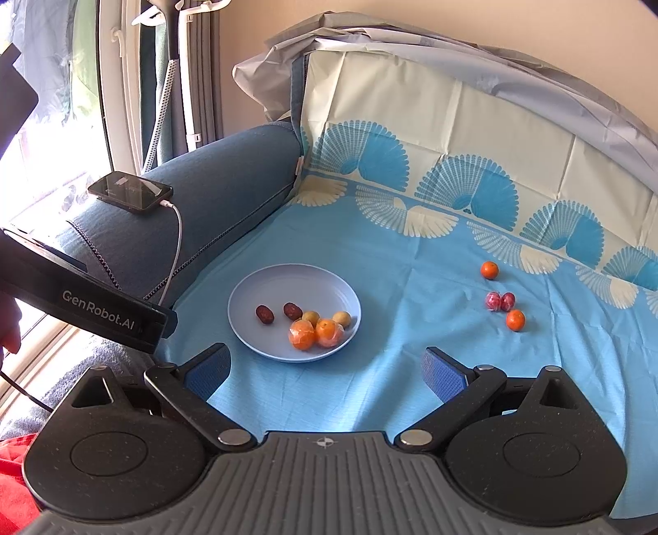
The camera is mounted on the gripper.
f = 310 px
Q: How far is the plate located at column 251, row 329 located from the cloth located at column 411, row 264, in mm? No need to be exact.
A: 337mm.
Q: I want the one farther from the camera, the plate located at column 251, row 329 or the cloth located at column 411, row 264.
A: The cloth.
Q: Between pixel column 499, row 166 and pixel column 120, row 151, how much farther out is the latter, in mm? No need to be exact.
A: 310mm.
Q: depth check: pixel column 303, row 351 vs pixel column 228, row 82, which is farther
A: Pixel column 228, row 82.
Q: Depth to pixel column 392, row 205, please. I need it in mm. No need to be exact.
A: 753mm.
